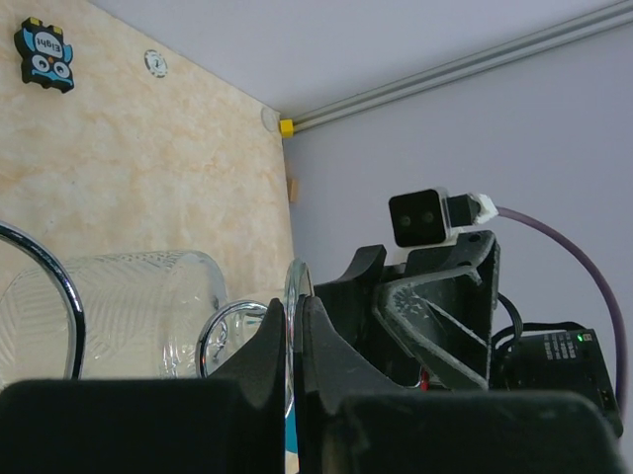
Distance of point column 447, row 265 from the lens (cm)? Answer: About 25cm
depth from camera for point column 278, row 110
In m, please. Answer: About 0.90m
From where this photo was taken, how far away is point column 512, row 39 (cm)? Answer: About 74cm
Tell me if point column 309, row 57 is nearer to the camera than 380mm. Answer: Nope
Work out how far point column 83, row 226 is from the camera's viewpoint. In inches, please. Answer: About 19in
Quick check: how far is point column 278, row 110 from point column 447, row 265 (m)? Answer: About 0.73m
